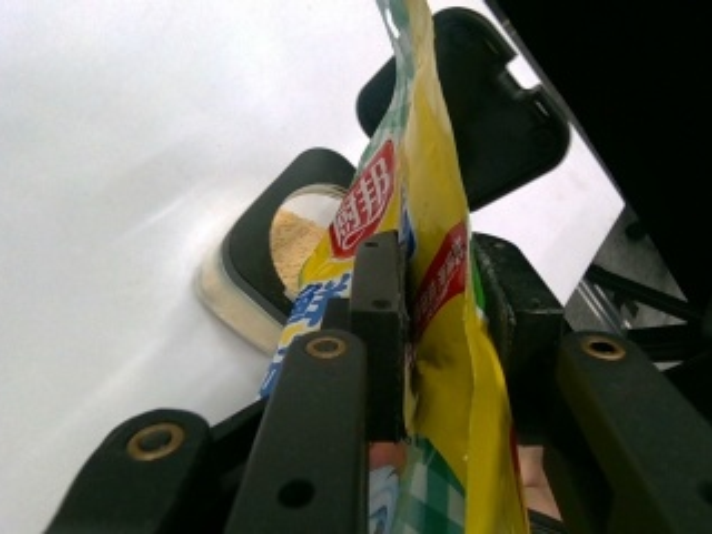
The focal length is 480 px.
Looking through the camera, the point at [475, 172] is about 20.0 cm away.
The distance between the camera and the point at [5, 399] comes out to 21.3 cm.
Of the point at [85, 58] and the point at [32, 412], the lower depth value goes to the point at [32, 412].
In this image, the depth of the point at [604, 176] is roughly 43.9 cm.
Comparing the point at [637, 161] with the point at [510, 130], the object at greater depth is the point at [637, 161].
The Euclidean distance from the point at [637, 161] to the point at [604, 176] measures 91.2 cm.
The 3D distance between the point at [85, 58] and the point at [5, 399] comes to 16.9 cm.
